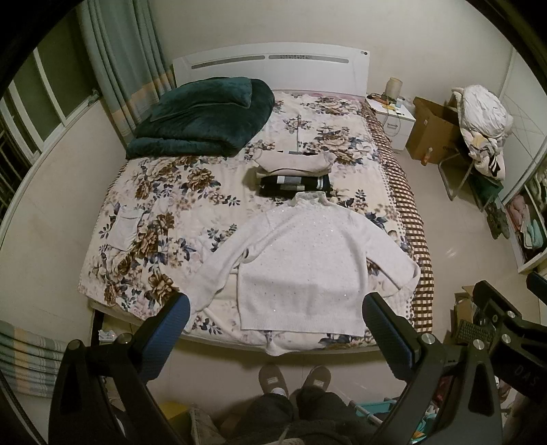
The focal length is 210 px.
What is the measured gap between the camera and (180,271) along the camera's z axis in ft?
2.37

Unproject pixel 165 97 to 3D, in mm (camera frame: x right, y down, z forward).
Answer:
(-737, -905, 1037)

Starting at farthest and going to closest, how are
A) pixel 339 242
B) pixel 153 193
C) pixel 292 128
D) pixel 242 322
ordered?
pixel 292 128 > pixel 153 193 > pixel 339 242 > pixel 242 322

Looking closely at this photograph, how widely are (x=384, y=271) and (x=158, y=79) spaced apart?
2.13m

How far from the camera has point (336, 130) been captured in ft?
3.72

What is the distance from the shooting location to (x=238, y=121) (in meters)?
1.02

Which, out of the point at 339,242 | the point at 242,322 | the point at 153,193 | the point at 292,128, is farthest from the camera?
the point at 292,128

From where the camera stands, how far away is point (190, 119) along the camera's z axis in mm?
992

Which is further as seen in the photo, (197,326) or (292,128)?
(292,128)

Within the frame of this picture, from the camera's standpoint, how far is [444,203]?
1.44 meters

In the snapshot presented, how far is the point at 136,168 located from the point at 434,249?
207.7 cm

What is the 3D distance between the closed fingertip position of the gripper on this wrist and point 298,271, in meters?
0.59

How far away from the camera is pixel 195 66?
1.34 metres

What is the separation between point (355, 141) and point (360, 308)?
0.91 meters

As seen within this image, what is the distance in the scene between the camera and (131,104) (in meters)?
1.05

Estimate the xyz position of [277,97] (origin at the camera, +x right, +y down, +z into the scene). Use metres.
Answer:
(0.013, -1.050, 1.390)

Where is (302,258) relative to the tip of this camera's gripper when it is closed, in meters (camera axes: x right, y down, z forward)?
(0.091, 0.055, 0.598)

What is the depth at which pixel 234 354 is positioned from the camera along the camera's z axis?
3.136ft

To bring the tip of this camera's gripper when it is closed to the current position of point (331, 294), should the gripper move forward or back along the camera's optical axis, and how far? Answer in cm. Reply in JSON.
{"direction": "forward", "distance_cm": 53.0}

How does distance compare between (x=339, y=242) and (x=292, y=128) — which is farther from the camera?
(x=292, y=128)

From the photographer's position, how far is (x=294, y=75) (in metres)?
1.41

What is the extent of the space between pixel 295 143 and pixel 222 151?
39.2 cm

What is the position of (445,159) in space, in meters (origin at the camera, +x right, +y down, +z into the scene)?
(1.771, -0.769, 1.554)

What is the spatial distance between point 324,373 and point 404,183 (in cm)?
105.1

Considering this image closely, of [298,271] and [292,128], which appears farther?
[292,128]

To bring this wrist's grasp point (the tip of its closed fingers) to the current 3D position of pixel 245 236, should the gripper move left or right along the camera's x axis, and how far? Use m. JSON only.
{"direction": "left", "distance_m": 0.115}

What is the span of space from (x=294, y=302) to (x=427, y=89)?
7.422ft
